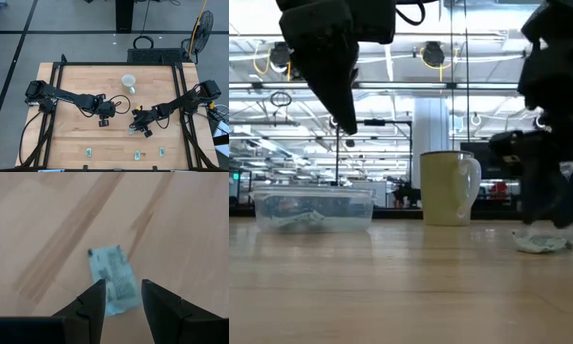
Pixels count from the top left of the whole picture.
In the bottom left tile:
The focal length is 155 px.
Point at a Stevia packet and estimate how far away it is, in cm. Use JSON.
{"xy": [113, 278], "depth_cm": 12.3}
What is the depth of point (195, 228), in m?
0.143
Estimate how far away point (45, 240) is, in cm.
13.7
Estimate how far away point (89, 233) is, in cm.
14.0
